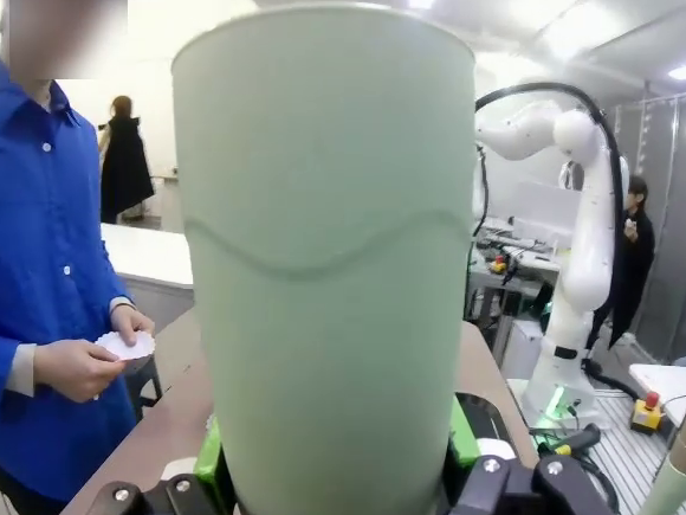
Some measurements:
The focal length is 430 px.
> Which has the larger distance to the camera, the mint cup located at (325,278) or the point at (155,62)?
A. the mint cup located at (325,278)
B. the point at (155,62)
B
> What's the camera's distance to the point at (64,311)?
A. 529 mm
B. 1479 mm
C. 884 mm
A
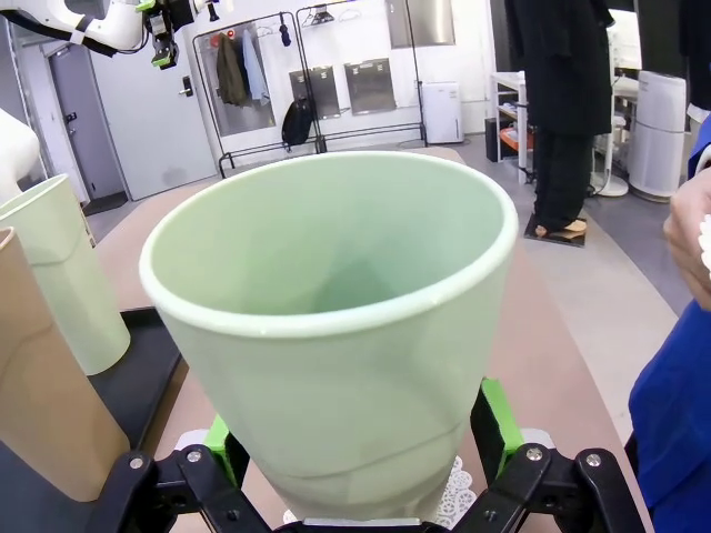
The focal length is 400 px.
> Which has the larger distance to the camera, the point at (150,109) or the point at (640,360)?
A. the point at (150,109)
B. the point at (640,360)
A
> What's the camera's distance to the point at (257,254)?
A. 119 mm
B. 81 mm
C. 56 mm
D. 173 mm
A
